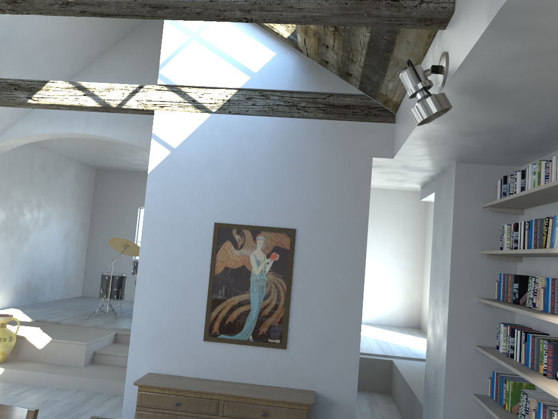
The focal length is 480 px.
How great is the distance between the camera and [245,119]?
4430 mm

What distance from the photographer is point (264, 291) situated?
426 cm

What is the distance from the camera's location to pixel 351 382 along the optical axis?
4.12m

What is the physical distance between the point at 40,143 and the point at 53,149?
0.45 m

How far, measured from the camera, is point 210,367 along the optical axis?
13.9 ft

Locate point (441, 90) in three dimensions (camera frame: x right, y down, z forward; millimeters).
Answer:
(848, -621, 2520)

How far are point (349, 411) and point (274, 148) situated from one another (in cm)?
236

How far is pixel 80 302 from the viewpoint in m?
9.95

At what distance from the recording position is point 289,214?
14.1 ft

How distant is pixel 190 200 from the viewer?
440cm

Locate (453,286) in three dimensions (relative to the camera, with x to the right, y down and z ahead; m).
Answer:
(1.49, 0.65, 4.12)

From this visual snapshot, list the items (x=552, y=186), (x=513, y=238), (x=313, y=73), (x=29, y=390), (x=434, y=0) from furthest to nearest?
1. (x=29, y=390)
2. (x=313, y=73)
3. (x=513, y=238)
4. (x=552, y=186)
5. (x=434, y=0)

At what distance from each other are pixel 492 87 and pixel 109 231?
33.1 feet

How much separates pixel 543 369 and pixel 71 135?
220 inches

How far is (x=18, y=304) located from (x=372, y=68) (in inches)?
312

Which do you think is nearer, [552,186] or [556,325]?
[552,186]

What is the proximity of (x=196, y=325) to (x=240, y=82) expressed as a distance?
2242 mm

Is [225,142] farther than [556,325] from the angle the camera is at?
Yes

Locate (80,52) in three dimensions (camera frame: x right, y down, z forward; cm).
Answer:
(-234, -184, 569)

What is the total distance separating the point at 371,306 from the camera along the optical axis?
10.4 metres

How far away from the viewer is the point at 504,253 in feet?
11.7

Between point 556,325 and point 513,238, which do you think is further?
point 513,238

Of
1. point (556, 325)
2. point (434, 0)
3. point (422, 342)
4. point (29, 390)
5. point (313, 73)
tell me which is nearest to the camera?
point (434, 0)
